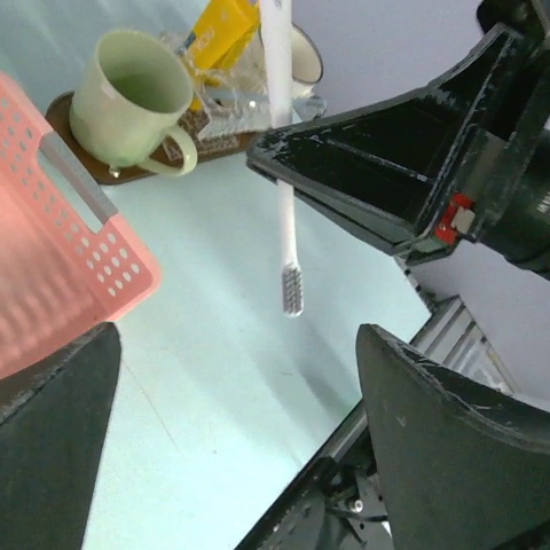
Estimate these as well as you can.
Could you tell me the width of the cream ceramic mug at (152, 94), in centimetres? Just the number. Answer: 10
Of the two, the slim white plastic toothbrush at (277, 22) and the cream ceramic mug at (152, 94), which is closest to the camera? Answer: slim white plastic toothbrush
